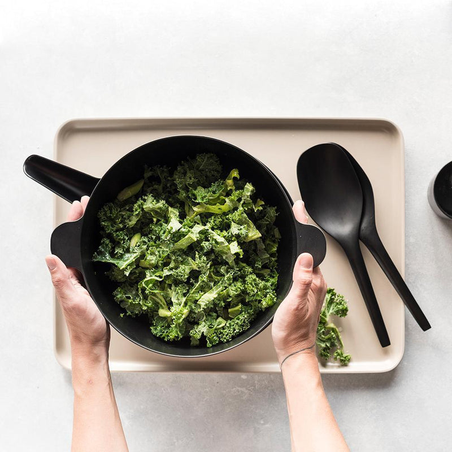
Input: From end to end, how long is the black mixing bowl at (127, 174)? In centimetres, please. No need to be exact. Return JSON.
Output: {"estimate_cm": 36}
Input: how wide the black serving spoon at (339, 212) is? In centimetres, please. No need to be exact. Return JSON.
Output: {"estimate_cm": 6}
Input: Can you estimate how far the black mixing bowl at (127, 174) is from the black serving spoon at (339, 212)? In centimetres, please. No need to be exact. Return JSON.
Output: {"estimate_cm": 27}
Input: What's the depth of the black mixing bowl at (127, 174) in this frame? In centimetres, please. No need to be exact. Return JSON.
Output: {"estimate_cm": 80}
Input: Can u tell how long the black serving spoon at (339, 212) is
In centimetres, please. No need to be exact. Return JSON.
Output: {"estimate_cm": 27}
